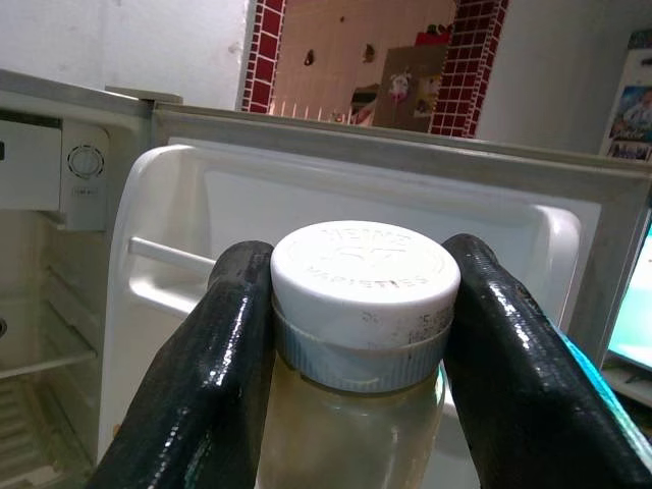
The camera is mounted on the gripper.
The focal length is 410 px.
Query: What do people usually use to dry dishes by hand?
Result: A dish towel
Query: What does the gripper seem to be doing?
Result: It seems to be moving a capped bottle into or out of an open fridge.
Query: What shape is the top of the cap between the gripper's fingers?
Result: The top of the cap is round.
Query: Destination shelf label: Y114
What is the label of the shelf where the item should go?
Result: Y114
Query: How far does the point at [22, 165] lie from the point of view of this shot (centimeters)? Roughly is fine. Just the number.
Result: 43
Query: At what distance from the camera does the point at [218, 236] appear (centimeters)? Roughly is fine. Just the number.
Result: 38
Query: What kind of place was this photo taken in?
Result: Indoors, at an open refrigerator
